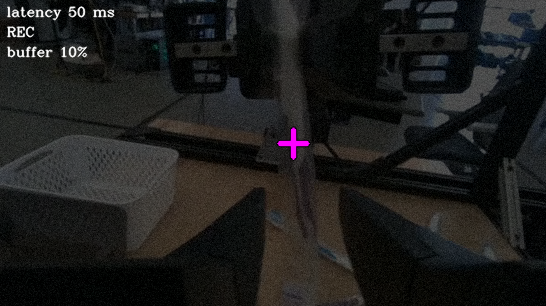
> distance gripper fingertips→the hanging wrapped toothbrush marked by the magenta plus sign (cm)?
Estimated at 2.1 cm.
